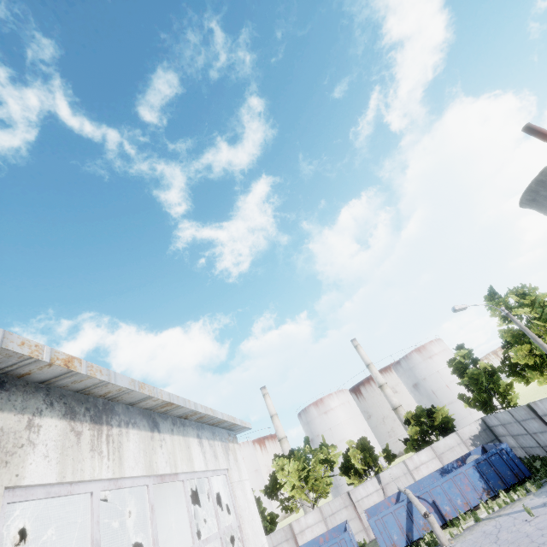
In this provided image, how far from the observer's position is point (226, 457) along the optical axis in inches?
278

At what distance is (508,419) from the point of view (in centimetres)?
2306

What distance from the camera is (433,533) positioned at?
18.0m

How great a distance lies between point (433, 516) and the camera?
56.2 feet

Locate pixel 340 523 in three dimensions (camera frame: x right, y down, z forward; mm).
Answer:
(5642, 21023, 23000)

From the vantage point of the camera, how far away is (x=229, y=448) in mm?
7512

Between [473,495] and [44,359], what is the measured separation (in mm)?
27375

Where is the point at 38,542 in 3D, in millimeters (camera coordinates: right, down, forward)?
(-6765, 7751, 7887)

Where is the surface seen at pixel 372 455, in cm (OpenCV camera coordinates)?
(1069, 1977, 2962)

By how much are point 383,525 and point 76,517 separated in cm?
2049

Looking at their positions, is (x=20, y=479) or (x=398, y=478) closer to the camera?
(x=20, y=479)

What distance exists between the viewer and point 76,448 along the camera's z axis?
10.3 feet

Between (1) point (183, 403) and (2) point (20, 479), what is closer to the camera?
(2) point (20, 479)

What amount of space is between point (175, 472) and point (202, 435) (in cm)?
162

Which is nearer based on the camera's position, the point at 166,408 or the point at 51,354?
the point at 51,354

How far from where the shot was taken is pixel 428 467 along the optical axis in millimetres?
25844

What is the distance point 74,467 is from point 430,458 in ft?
108

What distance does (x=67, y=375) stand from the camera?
123 inches

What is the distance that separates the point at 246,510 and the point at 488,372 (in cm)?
3166

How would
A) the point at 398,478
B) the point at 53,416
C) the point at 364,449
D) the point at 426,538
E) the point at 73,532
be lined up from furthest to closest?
1. the point at 364,449
2. the point at 398,478
3. the point at 426,538
4. the point at 73,532
5. the point at 53,416

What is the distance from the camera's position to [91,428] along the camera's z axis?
3.47m

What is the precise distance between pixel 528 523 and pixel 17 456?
22401 millimetres

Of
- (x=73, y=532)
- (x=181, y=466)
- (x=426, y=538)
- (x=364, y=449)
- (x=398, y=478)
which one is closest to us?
(x=181, y=466)
